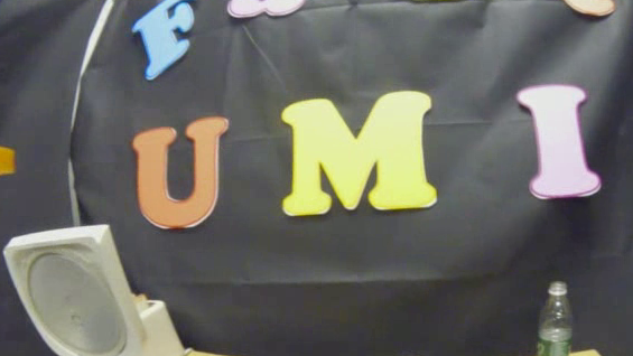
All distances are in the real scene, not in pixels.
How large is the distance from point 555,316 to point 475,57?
0.702 m

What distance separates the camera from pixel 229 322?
0.867 metres

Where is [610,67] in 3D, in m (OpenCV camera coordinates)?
(0.704, -0.373, 0.668)

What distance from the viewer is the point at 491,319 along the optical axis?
0.696 m

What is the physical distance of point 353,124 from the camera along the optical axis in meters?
0.851

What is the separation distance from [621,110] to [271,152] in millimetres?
887

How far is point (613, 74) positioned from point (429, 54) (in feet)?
1.593

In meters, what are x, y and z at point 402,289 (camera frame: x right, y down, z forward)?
(0.188, 0.286, 0.765)

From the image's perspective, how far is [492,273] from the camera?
70.9 centimetres

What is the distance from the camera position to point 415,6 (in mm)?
846

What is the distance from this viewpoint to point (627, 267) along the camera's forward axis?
598mm

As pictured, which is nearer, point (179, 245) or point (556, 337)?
point (556, 337)

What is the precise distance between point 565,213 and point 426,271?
1.194 ft

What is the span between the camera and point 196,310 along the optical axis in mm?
887

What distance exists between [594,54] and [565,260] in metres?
0.635

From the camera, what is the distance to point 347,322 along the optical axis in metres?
0.792

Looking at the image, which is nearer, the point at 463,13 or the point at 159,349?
the point at 159,349

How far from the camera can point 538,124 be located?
28.48 inches

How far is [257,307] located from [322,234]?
0.272 m

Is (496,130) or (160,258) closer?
(496,130)

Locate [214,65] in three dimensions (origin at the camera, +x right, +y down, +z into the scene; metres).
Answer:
(-0.302, -0.346, 0.921)
